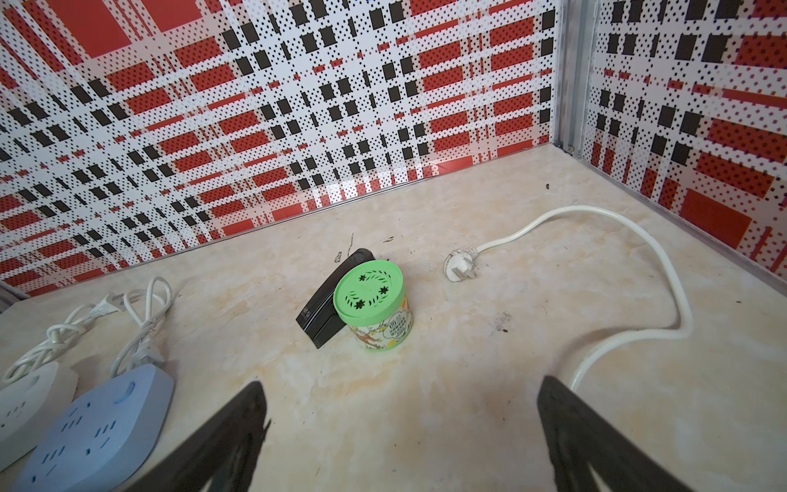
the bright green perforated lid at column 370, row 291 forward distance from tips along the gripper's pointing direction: 14.5 cm
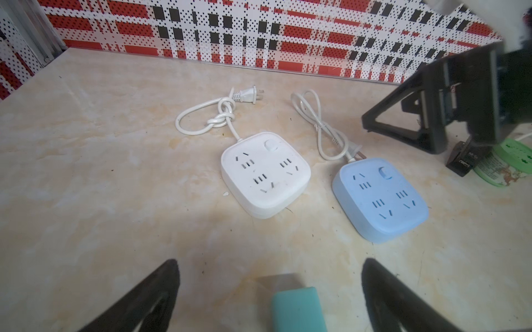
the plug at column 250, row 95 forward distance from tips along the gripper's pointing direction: 29.5 cm
